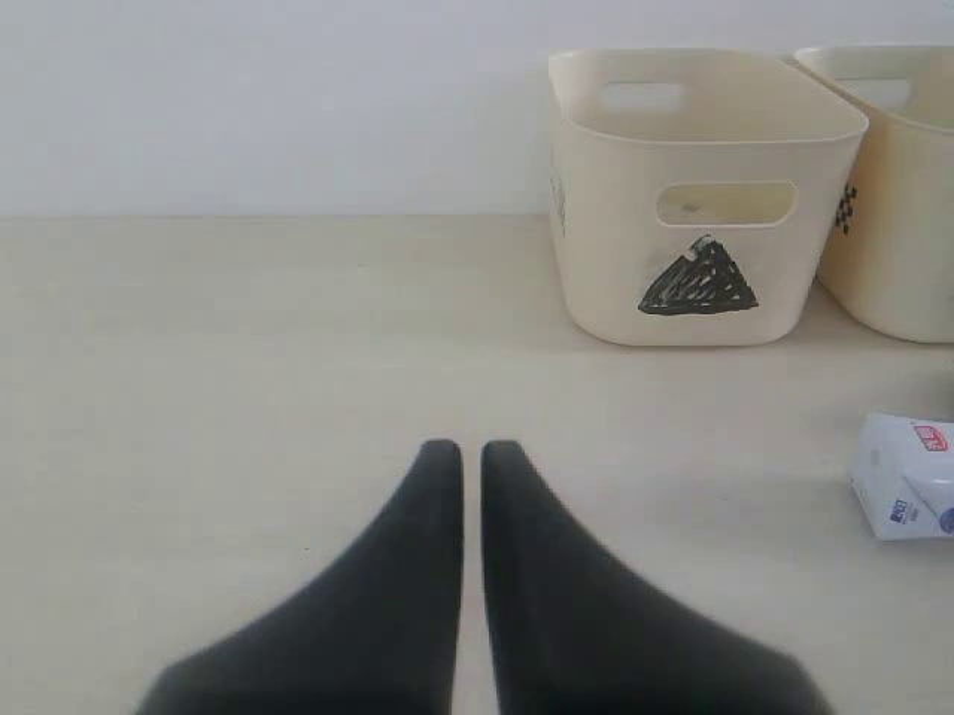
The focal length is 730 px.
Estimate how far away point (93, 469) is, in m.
0.375
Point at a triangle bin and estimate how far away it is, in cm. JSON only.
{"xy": [701, 195], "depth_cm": 46.9}
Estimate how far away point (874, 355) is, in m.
0.460
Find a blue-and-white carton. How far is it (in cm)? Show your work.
Position in the image: (905, 477)
Opposite edges: (901, 417), (901, 539)
Span in pixels = 539 - 417 = 122 px
Physical span ≈ 5.5 cm
Depth = focal length * physical span / span in pixels = 730 * 5.5 / 122 = 32.9 cm
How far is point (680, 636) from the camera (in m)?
0.062
